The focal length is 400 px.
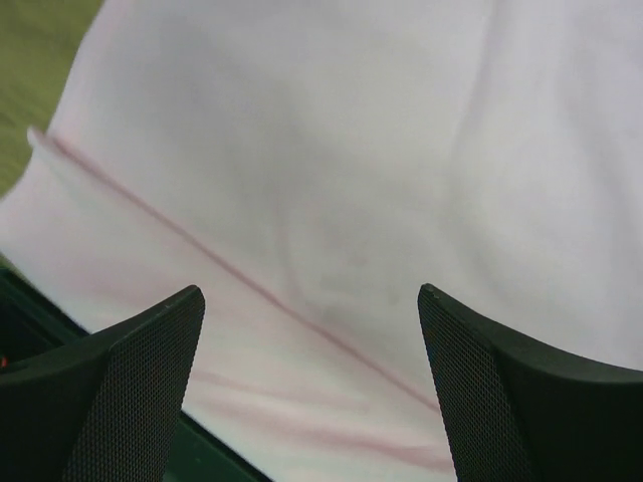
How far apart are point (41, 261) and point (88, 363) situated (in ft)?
0.86

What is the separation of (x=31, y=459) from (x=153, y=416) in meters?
0.04

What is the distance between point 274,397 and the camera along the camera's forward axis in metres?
0.25

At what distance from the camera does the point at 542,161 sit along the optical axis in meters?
0.20

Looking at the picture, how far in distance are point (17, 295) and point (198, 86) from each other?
8.33 inches

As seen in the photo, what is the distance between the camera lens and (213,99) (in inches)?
9.54

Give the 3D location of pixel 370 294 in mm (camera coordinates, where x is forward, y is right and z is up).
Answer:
(230, 27, -30)

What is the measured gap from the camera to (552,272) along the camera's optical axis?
0.670ft

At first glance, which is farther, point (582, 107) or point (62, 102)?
point (62, 102)

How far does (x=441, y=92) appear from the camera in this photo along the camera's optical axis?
20.9 cm

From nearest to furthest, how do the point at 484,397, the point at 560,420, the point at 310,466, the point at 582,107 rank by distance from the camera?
the point at 560,420
the point at 484,397
the point at 582,107
the point at 310,466

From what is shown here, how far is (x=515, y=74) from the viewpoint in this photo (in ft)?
0.65

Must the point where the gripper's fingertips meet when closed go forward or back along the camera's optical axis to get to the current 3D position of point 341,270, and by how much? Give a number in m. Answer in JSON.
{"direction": "forward", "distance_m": 0.083}

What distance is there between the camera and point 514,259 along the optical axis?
0.21 meters

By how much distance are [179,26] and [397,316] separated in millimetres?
221

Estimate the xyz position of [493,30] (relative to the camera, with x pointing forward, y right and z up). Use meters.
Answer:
(0.200, 0.087, 0.109)

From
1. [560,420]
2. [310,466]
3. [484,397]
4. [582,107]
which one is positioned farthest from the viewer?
[310,466]

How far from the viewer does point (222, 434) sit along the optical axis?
0.26 metres

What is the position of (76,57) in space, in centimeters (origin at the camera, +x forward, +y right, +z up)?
(26.4, -16.8, 12.6)

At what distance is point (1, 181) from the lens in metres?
0.29

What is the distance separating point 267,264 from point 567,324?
17.0cm

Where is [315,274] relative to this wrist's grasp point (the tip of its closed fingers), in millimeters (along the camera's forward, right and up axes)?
(88, 1, 1)

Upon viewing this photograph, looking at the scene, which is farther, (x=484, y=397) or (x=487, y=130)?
(x=487, y=130)

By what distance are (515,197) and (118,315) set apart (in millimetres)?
267

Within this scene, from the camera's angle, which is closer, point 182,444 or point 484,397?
point 484,397

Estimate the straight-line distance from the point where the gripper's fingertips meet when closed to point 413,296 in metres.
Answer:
0.09

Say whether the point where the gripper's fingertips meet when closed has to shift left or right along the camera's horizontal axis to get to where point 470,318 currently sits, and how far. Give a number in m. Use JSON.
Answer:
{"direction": "right", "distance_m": 0.046}
